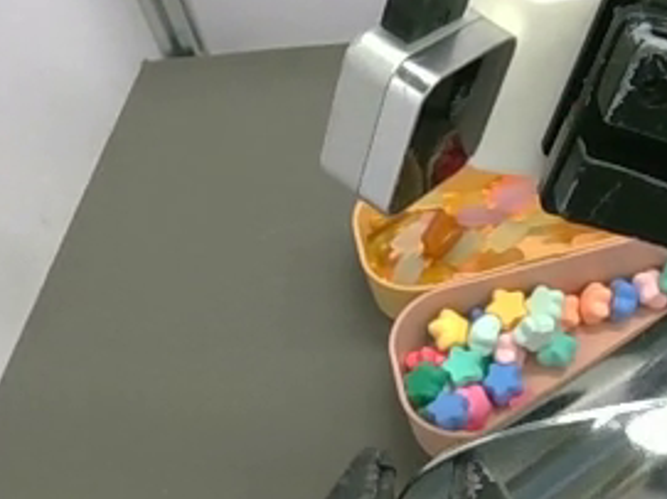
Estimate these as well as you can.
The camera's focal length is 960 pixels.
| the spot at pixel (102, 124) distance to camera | 0.77 m |
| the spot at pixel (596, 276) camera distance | 0.54 m |
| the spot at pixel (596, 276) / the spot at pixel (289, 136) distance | 0.28 m |
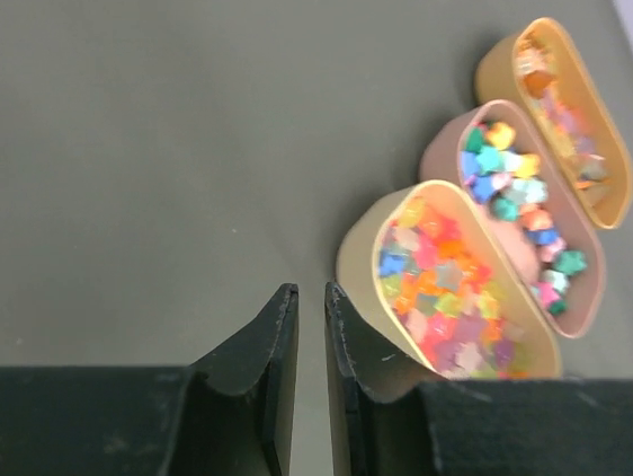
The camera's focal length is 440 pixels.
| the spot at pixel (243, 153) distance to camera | 0.25 m |
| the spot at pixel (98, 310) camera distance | 0.20 m |
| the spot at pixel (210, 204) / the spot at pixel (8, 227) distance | 0.09 m |
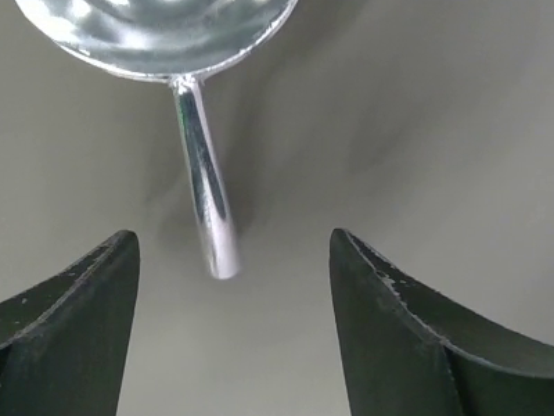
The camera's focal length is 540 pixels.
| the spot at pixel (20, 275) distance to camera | 0.16 m |
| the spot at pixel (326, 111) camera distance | 0.15 m |
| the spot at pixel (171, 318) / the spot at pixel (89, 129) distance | 0.07 m |
